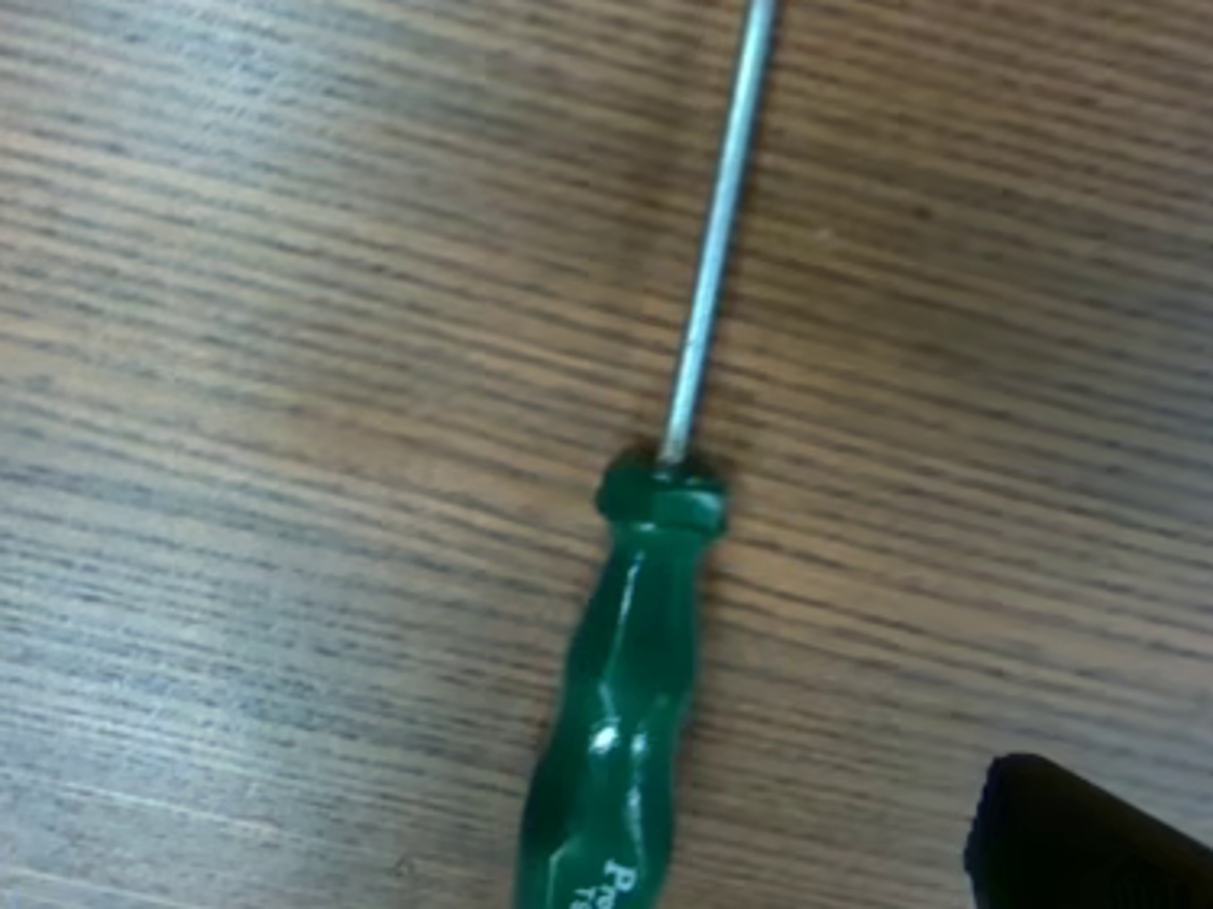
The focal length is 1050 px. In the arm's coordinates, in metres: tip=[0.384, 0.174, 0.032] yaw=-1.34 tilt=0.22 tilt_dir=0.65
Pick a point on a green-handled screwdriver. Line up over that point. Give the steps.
Green-handled screwdriver: at (596, 820)
Where the gripper would land: (513, 602)
Error right in the image ≈ 0.011 m
Error up in the image ≈ -0.019 m
Image right, in the arm's axes = (cos(yaw), sin(yaw)) = (cos(-1.34), sin(-1.34)) = (0.229, -0.973)
Image up, in the arm's axes = (-sin(yaw), cos(yaw)) = (0.973, 0.229)
Move = error right · image right + error up · image up = 0.011 · (0.229, -0.973) + (-0.019) · (0.973, 0.229) = (-0.016, -0.015) m
Goal = tip + move = (0.384, 0.174) + (-0.016, -0.015) = (0.368, 0.159) m
Length of the move = √((-0.016)² + (-0.015)²) = 0.022 m
Lined up already (within 0.02 m)? 0.022 ≥ 0.02, so no
